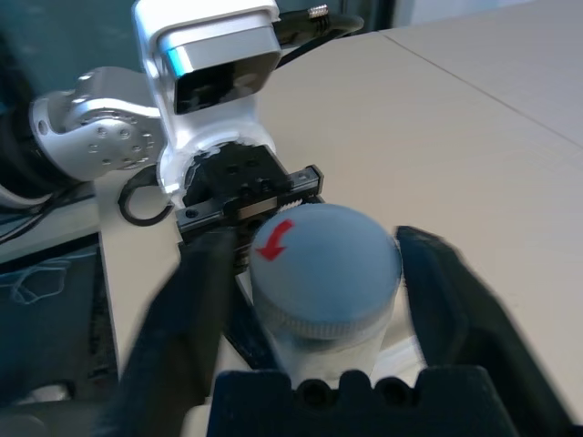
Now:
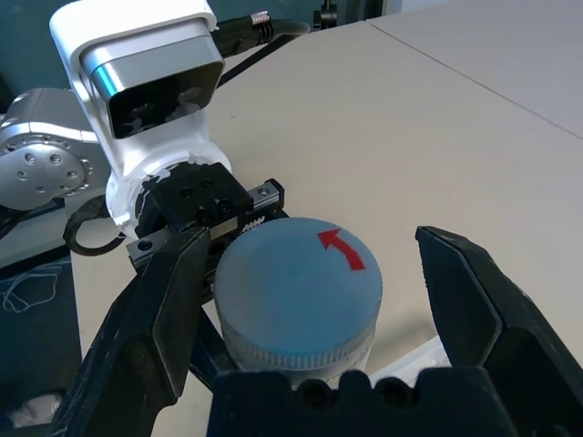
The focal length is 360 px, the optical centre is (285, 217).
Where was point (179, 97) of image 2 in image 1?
[236, 81]
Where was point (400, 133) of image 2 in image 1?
[412, 138]
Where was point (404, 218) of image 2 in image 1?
[415, 216]
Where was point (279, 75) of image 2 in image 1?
[296, 79]
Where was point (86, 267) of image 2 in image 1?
[112, 250]
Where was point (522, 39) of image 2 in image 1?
[531, 54]
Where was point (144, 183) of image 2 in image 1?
[195, 157]
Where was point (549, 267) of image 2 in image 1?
[554, 266]
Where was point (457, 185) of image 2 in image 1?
[467, 188]
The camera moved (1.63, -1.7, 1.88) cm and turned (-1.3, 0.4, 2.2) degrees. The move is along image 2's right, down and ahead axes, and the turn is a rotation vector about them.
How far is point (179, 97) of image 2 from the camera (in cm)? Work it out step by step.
Match in image 1: (236, 81)
Lens distortion: small
With the camera's turn undone = (236, 81) rotated by (1.3, -0.4, -2.2) degrees = (228, 73)
Shift in x = 228 - 179 = 49 px
Pixels from centre = 228 - 285 = -57 px
Depth = (focal length * move right - pixels from centre * move ahead) / shift = (360 * 1.63 - (-57) * 1.88) / 49 = (586.8 - (-107.16)) / 49 = 693.96 / 49 = 14.2 cm
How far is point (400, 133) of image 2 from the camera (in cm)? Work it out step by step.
Match in image 1: (412, 138)
Lens distortion: small
With the camera's turn undone = (412, 138) rotated by (1.3, -0.4, -2.2) degrees = (407, 125)
Shift in y = 125 - 133 = -8 px, too small to triangulate
Depth by eye ≈ 49.4 cm
